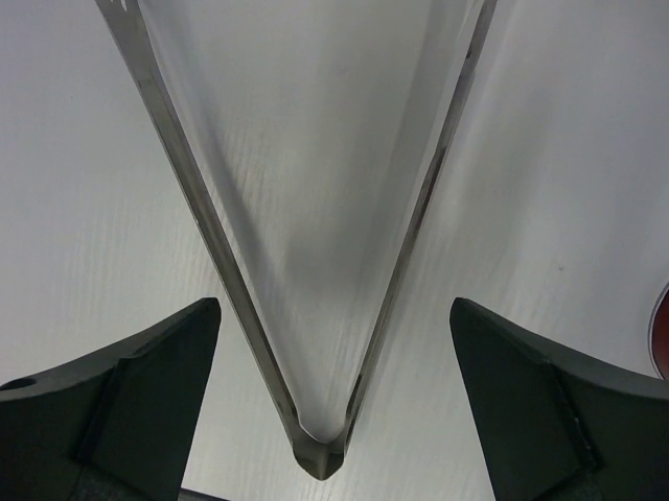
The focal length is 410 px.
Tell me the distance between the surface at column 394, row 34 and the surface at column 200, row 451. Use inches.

9.0 inches.

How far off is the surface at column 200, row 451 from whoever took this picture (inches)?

8.7 inches.

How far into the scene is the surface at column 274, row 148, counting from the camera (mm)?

182 millimetres.

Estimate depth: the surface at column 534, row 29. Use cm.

16.2 centimetres.

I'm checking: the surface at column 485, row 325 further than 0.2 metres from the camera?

No.

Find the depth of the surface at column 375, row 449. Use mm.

212 millimetres.

